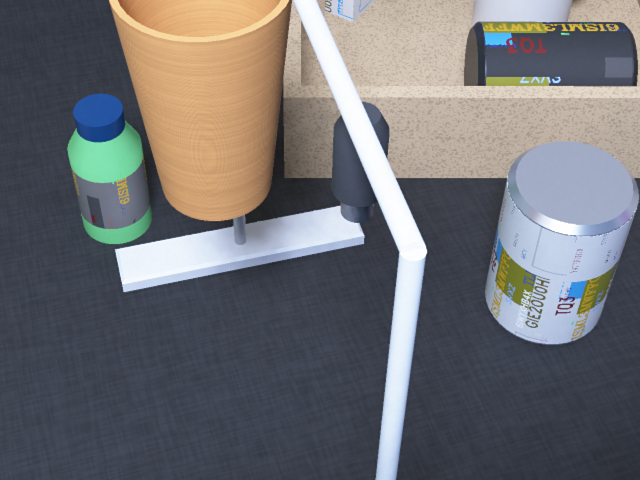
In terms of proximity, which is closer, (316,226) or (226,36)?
(226,36)

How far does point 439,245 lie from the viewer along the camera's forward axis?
0.743 m

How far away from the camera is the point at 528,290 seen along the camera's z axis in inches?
25.76

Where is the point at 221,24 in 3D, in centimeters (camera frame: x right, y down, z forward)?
(-4.2, -9.3, 47.8)

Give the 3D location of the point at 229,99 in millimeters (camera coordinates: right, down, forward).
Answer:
(-35, -55, 433)

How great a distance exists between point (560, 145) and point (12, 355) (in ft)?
1.155

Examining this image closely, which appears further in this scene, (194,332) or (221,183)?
(194,332)

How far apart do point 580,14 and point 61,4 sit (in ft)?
1.383

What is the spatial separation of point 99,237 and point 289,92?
158mm

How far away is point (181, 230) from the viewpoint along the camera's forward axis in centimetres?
74.8

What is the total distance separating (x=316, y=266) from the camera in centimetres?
72.9

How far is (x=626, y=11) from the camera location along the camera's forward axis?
2.974ft

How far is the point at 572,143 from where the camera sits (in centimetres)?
65.0

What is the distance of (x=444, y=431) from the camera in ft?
2.128

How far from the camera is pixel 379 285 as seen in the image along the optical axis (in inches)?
28.32

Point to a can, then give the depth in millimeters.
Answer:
(559, 241), 615 millimeters

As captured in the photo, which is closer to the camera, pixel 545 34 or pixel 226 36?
pixel 226 36

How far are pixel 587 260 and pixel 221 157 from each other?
0.843ft
